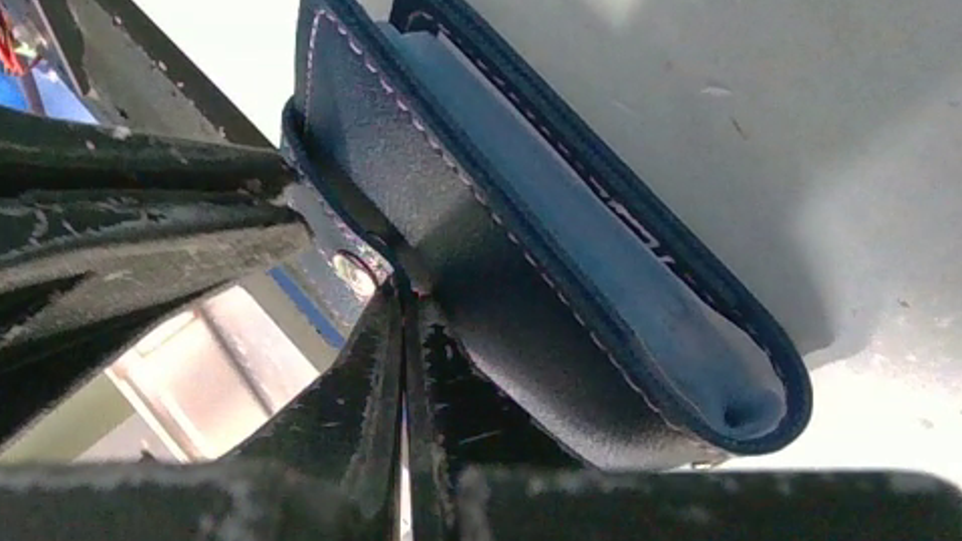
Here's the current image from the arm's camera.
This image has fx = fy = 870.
The wallet is located 5 centimeters from the end effector's fingertips.
